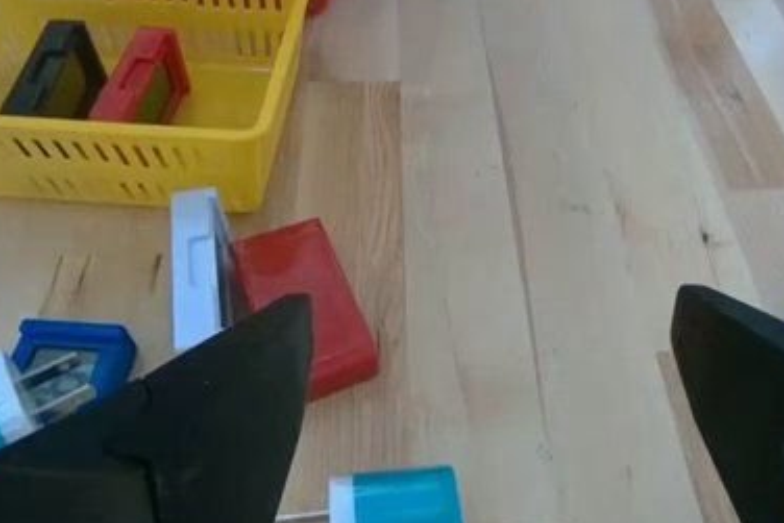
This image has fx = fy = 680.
- In the image, going from the blue block at x=103, y=346 to the black block at x=51, y=69, is the direction up or down?
= up
- Tell me if the black block at x=51, y=69 is on the left or right side of the fingertips as seen in the image.
= left
- Moving the red flat block at x=315, y=263 horizontally to reach the blue block at x=103, y=346: right or left?
= left
- In this photo, which way must the blue block at x=103, y=346 travel vertically to reach the red flat block at x=315, y=263: up or down?
= up
